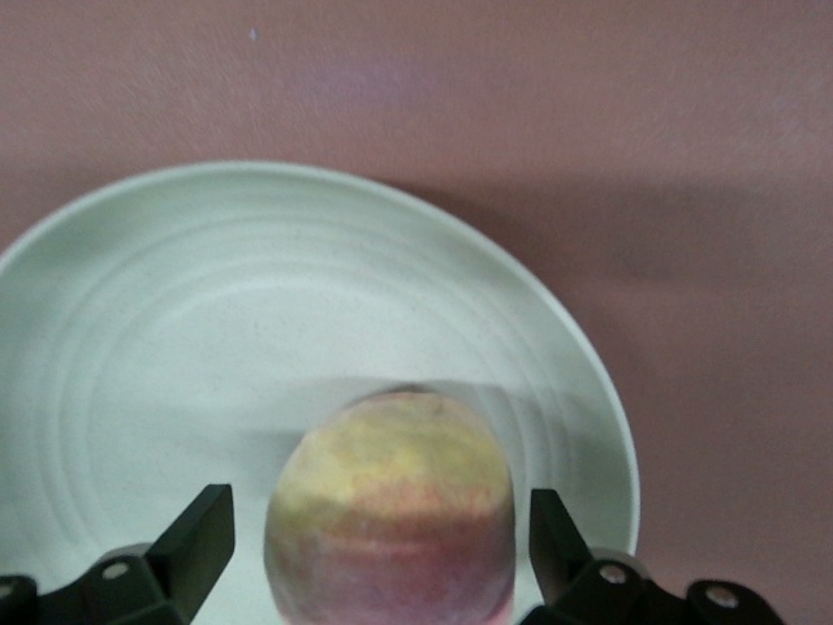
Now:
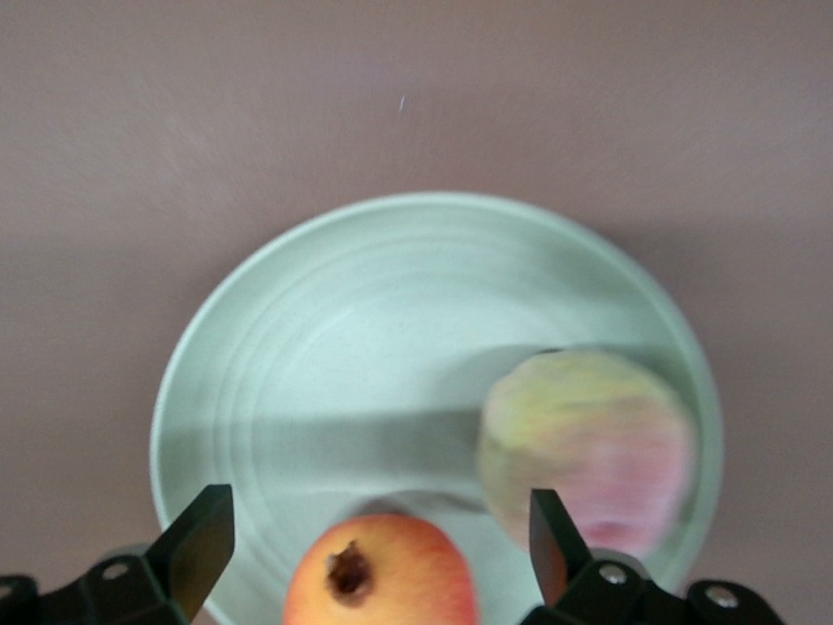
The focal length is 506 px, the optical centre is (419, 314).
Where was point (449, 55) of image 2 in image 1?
out of view
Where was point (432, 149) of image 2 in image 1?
[298, 98]
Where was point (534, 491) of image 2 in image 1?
on the gripper
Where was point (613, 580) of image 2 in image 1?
on the gripper
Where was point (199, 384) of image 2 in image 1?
[5, 384]
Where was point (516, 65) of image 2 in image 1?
out of view
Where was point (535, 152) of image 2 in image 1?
[434, 109]
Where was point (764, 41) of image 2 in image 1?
out of view
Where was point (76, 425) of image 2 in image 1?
out of view
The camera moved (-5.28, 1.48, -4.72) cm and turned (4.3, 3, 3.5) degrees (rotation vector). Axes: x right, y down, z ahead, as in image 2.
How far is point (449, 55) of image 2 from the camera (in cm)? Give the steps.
Match in image 1: out of view, so can't triangulate
Depth by eye ≈ 19.3 cm
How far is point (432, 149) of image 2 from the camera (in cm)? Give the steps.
Match in image 1: (298, 98)
Lens distortion: small
Without the rotation = (298, 98) rotated by (-4.3, -3, -3.5) degrees = (262, 147)
Shift in x = 262 − 432 = -170 px
Pixels from centre = 262 − 419 = -157 px
Depth = (focal length × move right − pixels from centre × move ahead) / shift = (506 × (-5.28) − (-157) × (-4.72)) / (-170) = (-2671.68 − 741.04) / (-170) = -3412.72 / (-170) = 20.1 cm
